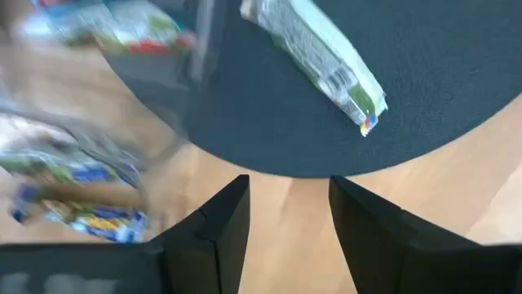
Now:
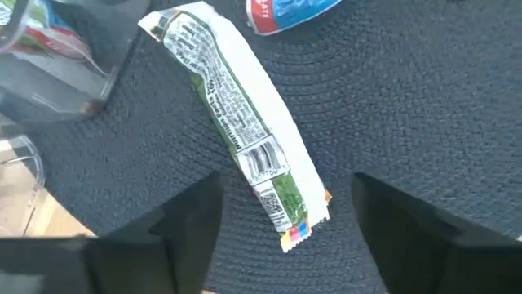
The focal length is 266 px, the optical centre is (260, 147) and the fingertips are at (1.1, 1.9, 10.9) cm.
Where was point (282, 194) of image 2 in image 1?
[356, 99]
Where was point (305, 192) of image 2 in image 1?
[371, 94]
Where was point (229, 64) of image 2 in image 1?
[305, 20]
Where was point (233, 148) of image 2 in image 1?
[314, 78]
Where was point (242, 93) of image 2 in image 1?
[318, 39]
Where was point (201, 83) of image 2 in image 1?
[283, 40]
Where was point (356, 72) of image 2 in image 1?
out of view
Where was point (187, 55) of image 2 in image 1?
[272, 22]
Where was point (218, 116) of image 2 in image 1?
[300, 59]
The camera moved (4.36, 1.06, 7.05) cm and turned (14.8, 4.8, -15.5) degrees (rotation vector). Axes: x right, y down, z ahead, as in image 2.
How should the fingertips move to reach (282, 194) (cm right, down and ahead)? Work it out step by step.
In image 1: (356, 99)
Lens distortion: small
Without the rotation = (356, 99) rotated by (-14.8, -4.8, 15.5) degrees = (331, 191)
Parallax in x = 331 - 282 = 49 px
Pixels from centre = 331 - 260 = 71 px
Depth = (focal length * move right - pixels from centre * move ahead) / parallax = (266 * 4.36 - 71 * 7.05) / 49 = (1159.76 - 500.55) / 49 = 659.21 / 49 = 13.5 cm
Right of the camera = (x - centre x) * depth / focal length = (282 - 260) * 13.5 / 266 = 1.1 cm
Down from the camera = (y - centre y) * depth / focal length = (194 - 147) * 13.5 / 266 = 2.4 cm
Offset = (right, down, depth) - fingertips = (1.1, 2.4, 13.5) - (1.1, 1.9, 10.9) = (0.0, 0.5, 2.6) cm
Between the fingers? no
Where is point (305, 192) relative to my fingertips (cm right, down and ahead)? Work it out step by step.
In image 1: (371, 94)
Lens distortion: small
Without the rotation = (371, 94) rotated by (-14.8, -4.8, 15.5) degrees = (346, 191)
Parallax in x = 346 - 305 = 41 px
Pixels from centre = 346 - 260 = 86 px
Depth = (focal length * move right - pixels from centre * move ahead) / parallax = (266 * 4.36 - 86 * 7.05) / 41 = (1159.76 - 606.3) / 41 = 553.46 / 41 = 13.5 cm
Right of the camera = (x - centre x) * depth / focal length = (305 - 260) * 13.5 / 266 = 2.3 cm
Down from the camera = (y - centre y) * depth / focal length = (192 - 147) * 13.5 / 266 = 2.3 cm
Offset = (right, down, depth) - fingertips = (2.3, 2.3, 13.5) - (1.1, 1.9, 10.9) = (1.2, 0.4, 2.6) cm
Between the fingers? no
